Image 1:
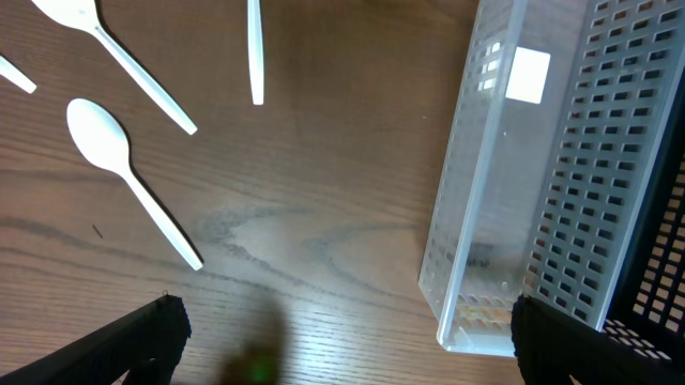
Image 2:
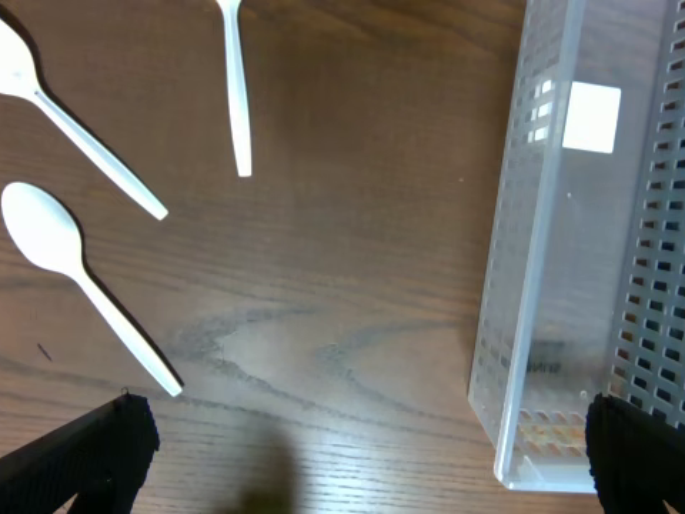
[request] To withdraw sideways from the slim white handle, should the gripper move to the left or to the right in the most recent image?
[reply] right
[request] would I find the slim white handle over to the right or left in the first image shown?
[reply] left
